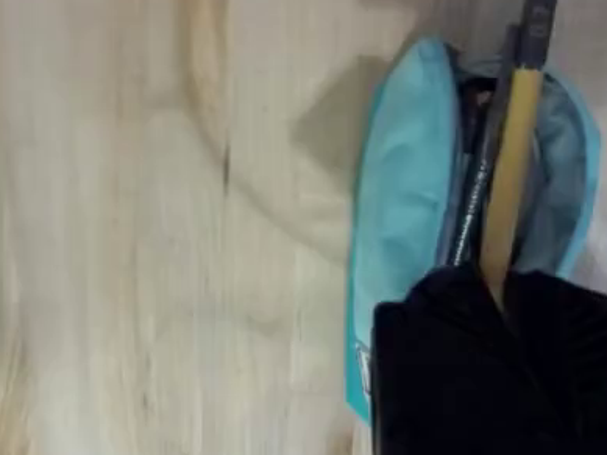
Input: Determine the distance from pixel column 80, row 318 to the yellow pen at pixel column 512, row 172.
(1) 15.2 cm (2) 31.6 cm (3) 65.6 cm
Output: 2
Input: Using depth, how far is the bag at pixel column 408, row 187 from pixel column 464, row 47?
(1) 10.3 cm (2) 15.4 cm (3) 22.9 cm (4) 6.9 cm
Output: 1
Input: At what distance from the camera does the bag at pixel column 408, row 187 appear?
(1) 25.8 cm (2) 14.0 cm
Output: 1
Input: Next, the distance between pixel column 590, row 246 and pixel column 450, row 126.
(1) 30.9 cm (2) 7.3 cm (3) 3.6 cm (4) 15.0 cm
Output: 4
Input: Compute the depth of pixel column 323, row 189 in camera coordinates.
(1) 62.9 cm (2) 115.5 cm (3) 34.3 cm
Output: 3
Input: Compute the depth of pixel column 450, row 126 in camera coordinates.
(1) 16.7 cm (2) 23.7 cm
Output: 2
Input: Estimate how far from the lens the yellow pen at pixel column 512, row 172 is.
(1) 25.5 cm (2) 17.8 cm
Output: 2
